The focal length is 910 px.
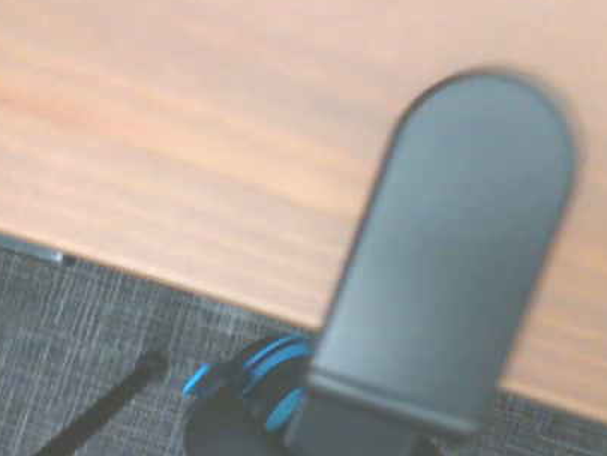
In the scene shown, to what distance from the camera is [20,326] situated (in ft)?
3.060

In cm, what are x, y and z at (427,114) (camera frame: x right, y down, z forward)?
(2.4, -2.2, 17.9)

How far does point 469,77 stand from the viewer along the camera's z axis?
0.601 feet

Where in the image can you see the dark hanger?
(456, 252)

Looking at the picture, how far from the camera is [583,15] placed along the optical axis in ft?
0.619

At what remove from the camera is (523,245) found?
178 mm

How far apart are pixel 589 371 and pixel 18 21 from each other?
0.139 meters

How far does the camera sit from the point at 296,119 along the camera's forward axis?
0.626ft

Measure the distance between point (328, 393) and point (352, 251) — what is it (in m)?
0.029

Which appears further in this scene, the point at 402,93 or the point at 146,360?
the point at 146,360

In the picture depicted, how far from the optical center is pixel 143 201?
0.629ft

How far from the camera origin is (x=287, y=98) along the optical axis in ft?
0.627

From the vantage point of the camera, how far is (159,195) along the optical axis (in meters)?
0.192

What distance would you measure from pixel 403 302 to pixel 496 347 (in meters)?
0.020

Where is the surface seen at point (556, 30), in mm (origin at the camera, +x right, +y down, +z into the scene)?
(52, -40, 189)

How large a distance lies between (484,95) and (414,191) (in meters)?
0.023

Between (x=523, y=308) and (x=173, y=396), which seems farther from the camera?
(x=173, y=396)
